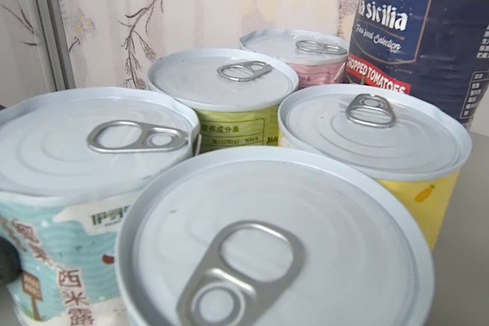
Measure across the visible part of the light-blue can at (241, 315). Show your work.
True span ≈ 5.9 cm
Edge pixels: (129, 315), (427, 315)
Span in the image = 427 − 129 = 298 px
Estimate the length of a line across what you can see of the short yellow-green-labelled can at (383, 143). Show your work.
True span ≈ 7.4 cm
Edge pixels: (304, 89), (452, 190)
Span in the image = √((452 − 304)² + (190 − 89)²) = 179 px
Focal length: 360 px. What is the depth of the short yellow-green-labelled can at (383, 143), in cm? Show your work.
Distance = focal length × true span / span in the image = 360 × 7.4 / 179 = 14.9 cm
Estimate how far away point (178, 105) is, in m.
0.14
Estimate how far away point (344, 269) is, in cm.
8.2
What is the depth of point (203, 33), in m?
0.53
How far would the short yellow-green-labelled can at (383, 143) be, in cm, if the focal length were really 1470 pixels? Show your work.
Distance = focal length × true span / span in the image = 1470 × 7.4 / 179 = 60.8 cm
